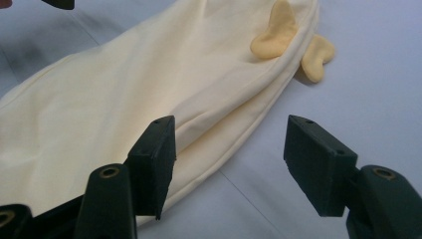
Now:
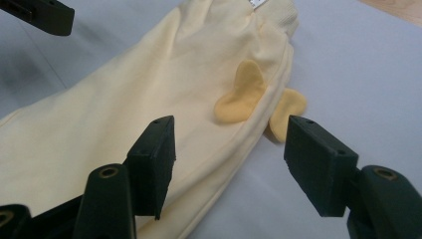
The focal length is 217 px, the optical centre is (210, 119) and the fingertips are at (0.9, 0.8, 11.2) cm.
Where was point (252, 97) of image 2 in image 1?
[285, 36]
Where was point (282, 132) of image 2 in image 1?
[313, 72]
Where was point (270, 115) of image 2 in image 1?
[302, 54]
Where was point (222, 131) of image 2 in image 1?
[256, 67]
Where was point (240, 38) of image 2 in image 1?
out of view
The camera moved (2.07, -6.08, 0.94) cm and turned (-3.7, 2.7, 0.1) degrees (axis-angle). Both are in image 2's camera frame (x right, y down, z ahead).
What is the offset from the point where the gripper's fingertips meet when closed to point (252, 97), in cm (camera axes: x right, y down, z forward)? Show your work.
Same point in image 1: (285, 36)
Lens distortion: small
With the camera's turn undone = (285, 36) rotated by (3.7, -2.7, -0.1) degrees = (275, 21)
Disparity in y = 21 − 97 = -76 px
Pixels from centre = 21 − 119 = -98 px
Depth = (focal length × move down − pixels from centre × move ahead) ÷ disparity = (217 × (-6.08) − (-98) × 0.94) ÷ (-76) = (-1319.36 − (-92.12)) ÷ (-76) = -1227.24 ÷ (-76) = 16.1 cm
Right of the camera = (x − centre x) × depth ÷ focal length = (252 − 210) × 16.1 ÷ 217 = 3.1 cm
Down from the camera = (y − centre y) × depth ÷ focal length = (97 − 119) × 16.1 ÷ 217 = -1.6 cm
From the fingertips = (right, down, depth) − fingertips = (3.1, -1.6, 16.1) − (0.9, 0.8, 11.2) = (2.2, -2.4, 4.9) cm
Is that point where the fingertips would close? no
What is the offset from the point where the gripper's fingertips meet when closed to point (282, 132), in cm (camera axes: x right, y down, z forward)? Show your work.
Same point in image 1: (313, 72)
Lens distortion: small
With the camera's turn undone = (313, 72) rotated by (3.7, -2.7, -0.1) degrees = (302, 58)
Disparity in y = 58 − 132 = -74 px
Pixels from centre = 58 − 119 = -61 px
Depth = (focal length × move down − pixels from centre × move ahead) ÷ disparity = (217 × (-6.08) − (-61) × 0.94) ÷ (-74) = (-1319.36 − (-57.34)) ÷ (-74) = -1262.02 ÷ (-74) = 17.1 cm
Right of the camera = (x − centre x) × depth ÷ focal length = (282 − 210) × 17.1 ÷ 217 = 5.7 cm
Down from the camera = (y − centre y) × depth ÷ focal length = (132 − 119) × 17.1 ÷ 217 = 1.0 cm
From the fingertips = (right, down, depth) − fingertips = (5.7, 1.0, 17.1) − (0.9, 0.8, 11.2) = (4.8, 0.2, 5.9) cm
Is that point where the fingertips would close? no
